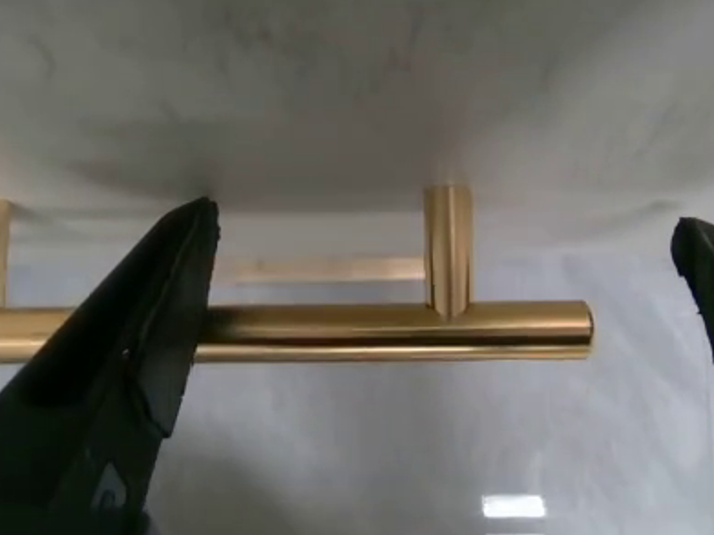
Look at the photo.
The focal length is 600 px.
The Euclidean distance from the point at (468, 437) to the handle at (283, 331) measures 0.44 m.
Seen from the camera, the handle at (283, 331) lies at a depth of 0.13 m.
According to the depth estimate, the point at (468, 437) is 0.53 m from the camera.
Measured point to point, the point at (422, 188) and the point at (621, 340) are 0.47 m apart.
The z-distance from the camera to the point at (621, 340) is 0.53 m.
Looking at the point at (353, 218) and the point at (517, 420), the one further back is the point at (517, 420).
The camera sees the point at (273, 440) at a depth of 0.55 m.
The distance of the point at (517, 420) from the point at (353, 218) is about 0.42 m.
